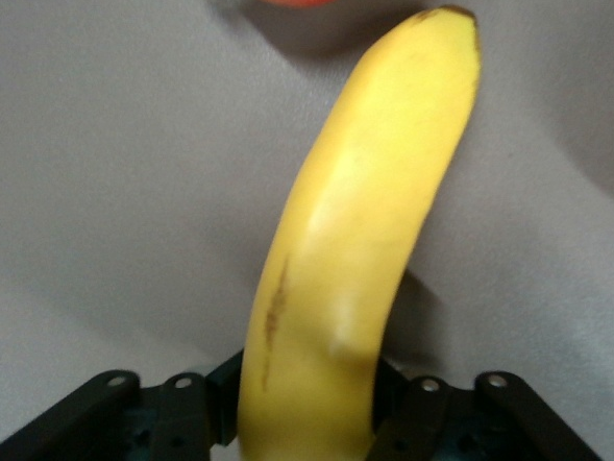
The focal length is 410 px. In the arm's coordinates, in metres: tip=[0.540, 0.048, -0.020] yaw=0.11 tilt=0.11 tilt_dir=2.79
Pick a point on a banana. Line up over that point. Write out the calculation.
Banana: at (365, 189)
Going straight down, the gripper lands at: (311, 367)
Offset right in the picture ≈ 0.025 m
Offset up in the picture ≈ 0.071 m
Picture right, in the arm's axes = (cos(yaw), sin(yaw)) = (cos(0.11), sin(0.11)) = (0.994, 0.110)
Picture up, in the arm's axes = (-sin(yaw), cos(yaw)) = (-0.110, 0.994)
Move = offset right * picture right + offset up * picture up = 0.025 * (0.994, 0.110) + 0.071 * (-0.110, 0.994) = (0.017, 0.073) m
New position = tip + move = (0.540, 0.048) + (0.017, 0.073) = (0.557, 0.121) m
Distance to move = sqrt(0.017^2 + 0.073^2) = 0.075 m
Already lined up (within 0.02 m)? 0.075 >= 0.02, so no
